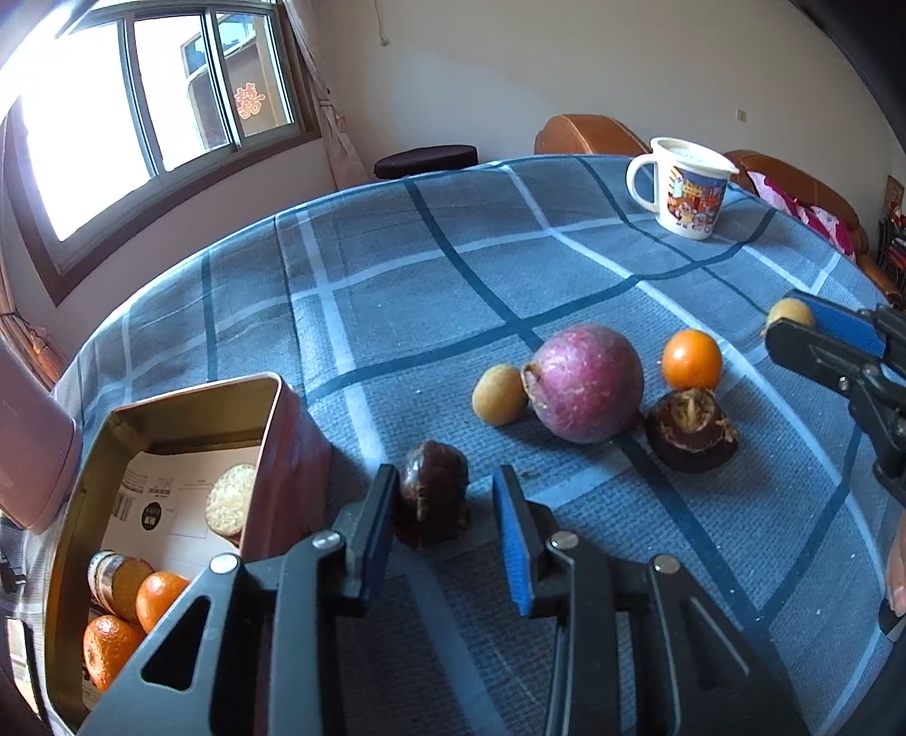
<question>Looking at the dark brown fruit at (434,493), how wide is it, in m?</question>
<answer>Looks like 0.021 metres.</answer>
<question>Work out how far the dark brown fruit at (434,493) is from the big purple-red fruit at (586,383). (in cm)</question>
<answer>About 6.6 centimetres.</answer>
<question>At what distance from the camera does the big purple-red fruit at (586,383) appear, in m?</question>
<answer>I'd say 0.117 metres.</answer>
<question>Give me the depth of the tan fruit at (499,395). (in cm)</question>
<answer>14.5 centimetres.</answer>
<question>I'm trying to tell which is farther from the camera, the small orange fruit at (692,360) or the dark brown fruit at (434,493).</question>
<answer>The small orange fruit is further.</answer>
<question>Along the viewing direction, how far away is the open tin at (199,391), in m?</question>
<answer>Its depth is about 0.135 metres.</answer>
